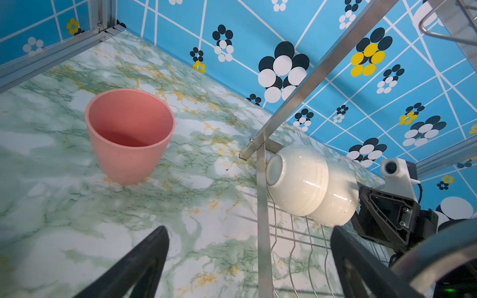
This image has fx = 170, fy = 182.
Could you work out the full three-part move from my fingertips to the pink cup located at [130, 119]?

left by 15.3 cm, up by 1.2 cm, forward by 14.5 cm

Would the cream-white bowl located at [297, 168] remain out ahead of the end effector after it moves 20 cm forward? Answer yes or no.

no

What side-to-side motion aligns the claw with the cream-white bowl located at [297, 168]?

right by 8.8 cm

